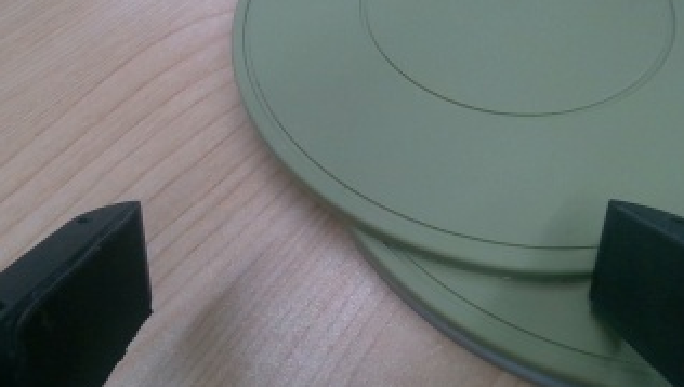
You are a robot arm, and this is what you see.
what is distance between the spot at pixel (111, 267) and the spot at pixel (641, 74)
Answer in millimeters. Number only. 117
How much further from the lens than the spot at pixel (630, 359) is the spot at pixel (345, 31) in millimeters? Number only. 39
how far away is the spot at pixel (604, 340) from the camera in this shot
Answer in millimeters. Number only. 97
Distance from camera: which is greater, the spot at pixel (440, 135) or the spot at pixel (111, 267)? spot at pixel (440, 135)
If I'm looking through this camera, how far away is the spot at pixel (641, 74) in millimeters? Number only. 110
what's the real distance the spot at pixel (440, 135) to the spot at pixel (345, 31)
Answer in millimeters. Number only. 40
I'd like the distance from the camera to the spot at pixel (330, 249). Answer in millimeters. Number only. 119
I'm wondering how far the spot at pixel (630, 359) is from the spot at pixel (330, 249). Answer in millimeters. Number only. 66
